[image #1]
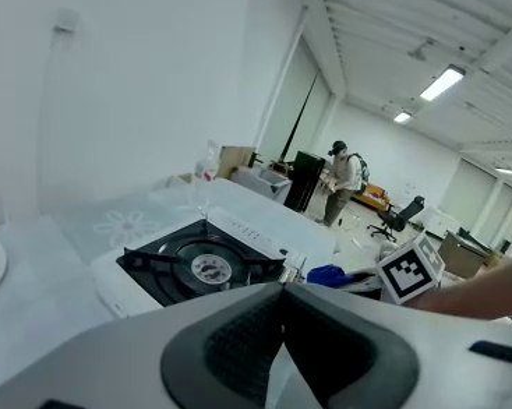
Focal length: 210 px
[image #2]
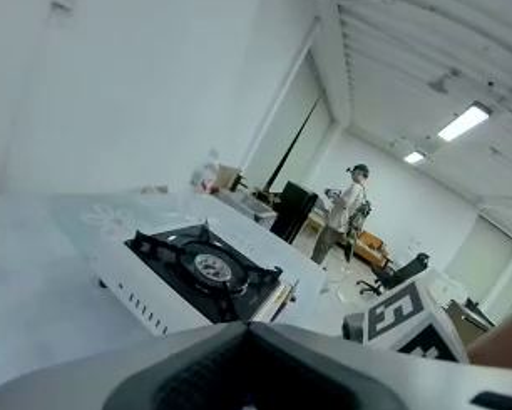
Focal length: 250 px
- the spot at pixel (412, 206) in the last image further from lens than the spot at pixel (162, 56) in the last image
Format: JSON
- {"answer": true}
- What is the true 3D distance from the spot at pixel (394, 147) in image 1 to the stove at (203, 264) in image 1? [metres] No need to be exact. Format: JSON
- {"answer_m": 5.6}
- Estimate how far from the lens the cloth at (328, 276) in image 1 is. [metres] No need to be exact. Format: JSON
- {"answer_m": 0.3}
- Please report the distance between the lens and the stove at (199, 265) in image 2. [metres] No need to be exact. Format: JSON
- {"answer_m": 0.4}
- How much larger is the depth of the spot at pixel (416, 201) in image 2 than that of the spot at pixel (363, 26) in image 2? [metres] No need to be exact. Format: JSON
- {"answer_m": 2.8}
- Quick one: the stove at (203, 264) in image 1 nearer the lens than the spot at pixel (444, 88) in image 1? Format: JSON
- {"answer": true}
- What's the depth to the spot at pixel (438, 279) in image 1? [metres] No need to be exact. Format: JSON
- {"answer_m": 0.2}
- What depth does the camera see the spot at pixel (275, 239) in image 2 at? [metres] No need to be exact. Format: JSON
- {"answer_m": 1.0}
